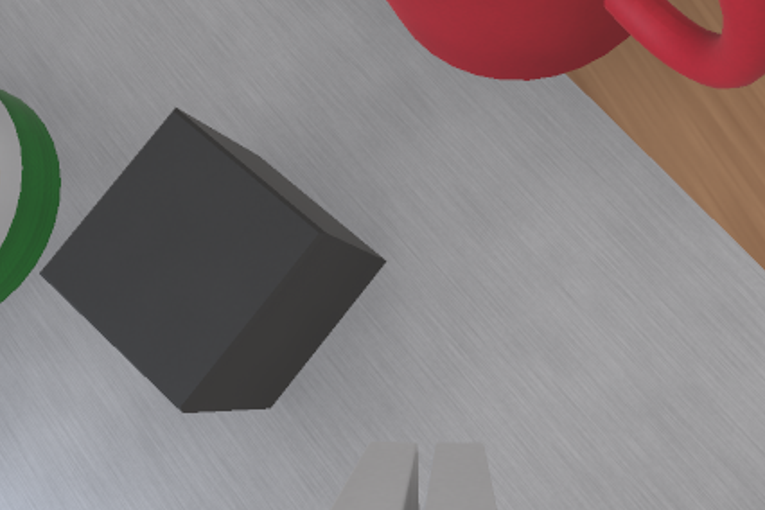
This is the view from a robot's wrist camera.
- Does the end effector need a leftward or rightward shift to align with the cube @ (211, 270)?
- Left.
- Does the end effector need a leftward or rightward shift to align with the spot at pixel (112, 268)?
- Left.
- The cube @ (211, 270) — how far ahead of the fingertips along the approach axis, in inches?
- 2.3 in.
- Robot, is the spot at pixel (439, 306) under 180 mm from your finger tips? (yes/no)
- Yes.
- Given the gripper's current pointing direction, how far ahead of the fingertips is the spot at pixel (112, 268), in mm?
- 61 mm.
